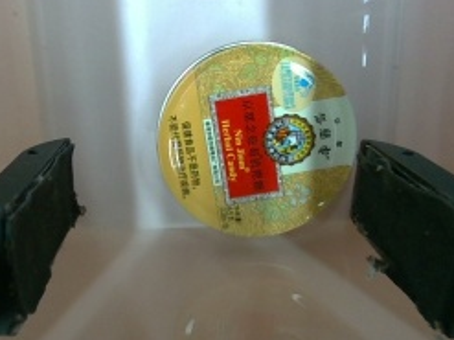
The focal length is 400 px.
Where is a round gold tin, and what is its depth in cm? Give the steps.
Pixel: (256, 140)
Endpoints: (158, 139), (355, 139)
Size in the image = 355 - 158 = 197 px
Physical size ≈ 6.8 cm
Distance = focal length × physical size / size in the image = 400 × 6.8 / 197 = 13.8 cm
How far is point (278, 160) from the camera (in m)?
0.140
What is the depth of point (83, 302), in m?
0.128
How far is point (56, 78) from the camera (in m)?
0.160
